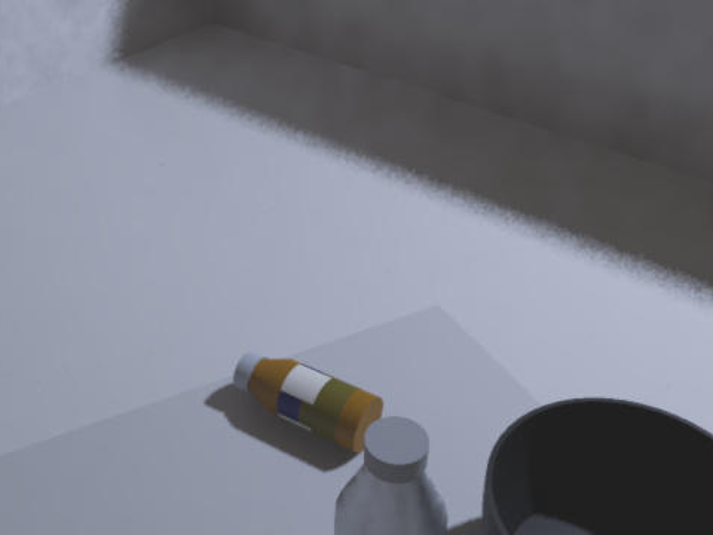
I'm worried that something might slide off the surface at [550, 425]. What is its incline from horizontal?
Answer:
Roughly 88°
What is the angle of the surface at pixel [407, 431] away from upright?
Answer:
Roughly 90°
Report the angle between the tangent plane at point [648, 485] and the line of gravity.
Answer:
Roughly 19°
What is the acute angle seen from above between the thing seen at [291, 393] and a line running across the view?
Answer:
Roughly 30°
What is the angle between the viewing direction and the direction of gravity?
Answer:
Roughly 54°
